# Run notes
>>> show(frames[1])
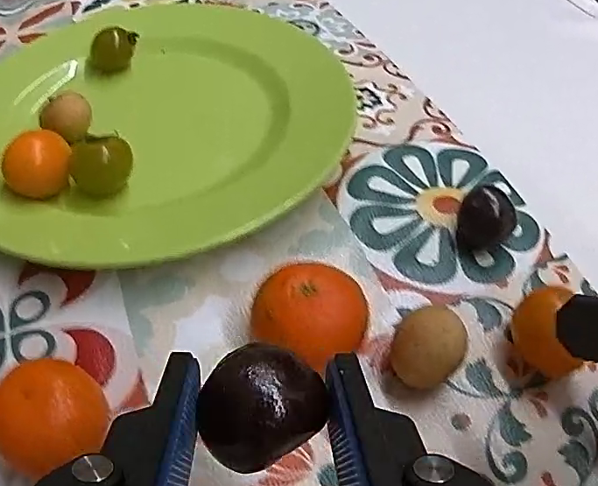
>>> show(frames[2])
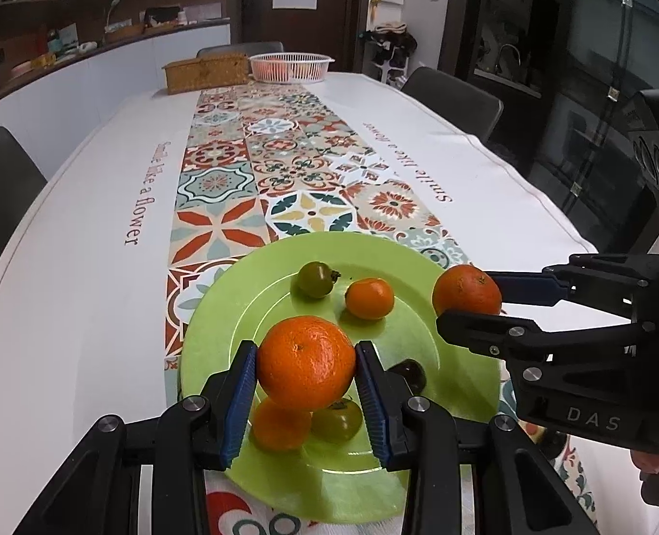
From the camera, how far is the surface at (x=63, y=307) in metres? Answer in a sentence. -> Seen from the camera, the surface at (x=63, y=307) lies at a depth of 0.194 meters.
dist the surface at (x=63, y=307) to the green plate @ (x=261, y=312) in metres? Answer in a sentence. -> The 3D distance between the surface at (x=63, y=307) and the green plate @ (x=261, y=312) comes to 0.202 meters.
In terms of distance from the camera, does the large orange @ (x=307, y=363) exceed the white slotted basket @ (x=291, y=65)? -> No.
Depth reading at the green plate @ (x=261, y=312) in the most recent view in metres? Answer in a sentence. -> The photo places the green plate @ (x=261, y=312) in the most recent view at a depth of 0.210 meters.
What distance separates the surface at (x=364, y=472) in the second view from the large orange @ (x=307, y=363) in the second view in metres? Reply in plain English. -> Straight-line distance, the surface at (x=364, y=472) in the second view to the large orange @ (x=307, y=363) in the second view: 0.094 meters.
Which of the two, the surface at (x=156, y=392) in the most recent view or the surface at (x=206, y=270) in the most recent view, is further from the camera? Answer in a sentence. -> Between the surface at (x=156, y=392) in the most recent view and the surface at (x=206, y=270) in the most recent view, the object deeper in the scene is the surface at (x=206, y=270) in the most recent view.
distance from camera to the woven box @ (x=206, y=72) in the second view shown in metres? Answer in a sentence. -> The scene depth at the woven box @ (x=206, y=72) in the second view shown is 0.678 meters.
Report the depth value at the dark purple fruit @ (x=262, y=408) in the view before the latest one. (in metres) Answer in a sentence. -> The camera is separated from the dark purple fruit @ (x=262, y=408) in the view before the latest one by 0.106 meters.
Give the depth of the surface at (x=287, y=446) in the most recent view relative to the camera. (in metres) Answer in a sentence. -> The distance from the camera to the surface at (x=287, y=446) in the most recent view is 0.135 meters.
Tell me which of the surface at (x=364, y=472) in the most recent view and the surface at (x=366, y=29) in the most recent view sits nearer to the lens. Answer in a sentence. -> The nearer to the camera, of the surface at (x=364, y=472) in the most recent view and the surface at (x=366, y=29) in the most recent view, is the surface at (x=364, y=472) in the most recent view.
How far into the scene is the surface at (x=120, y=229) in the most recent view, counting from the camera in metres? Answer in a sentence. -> From the lens, the surface at (x=120, y=229) in the most recent view is about 0.271 meters away.
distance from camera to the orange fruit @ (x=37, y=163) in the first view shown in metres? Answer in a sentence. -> The camera sees the orange fruit @ (x=37, y=163) in the first view shown at a depth of 0.211 meters.
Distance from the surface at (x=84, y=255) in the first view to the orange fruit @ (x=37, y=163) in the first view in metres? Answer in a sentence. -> The surface at (x=84, y=255) in the first view lies at a distance from the orange fruit @ (x=37, y=163) in the first view of about 0.054 meters.
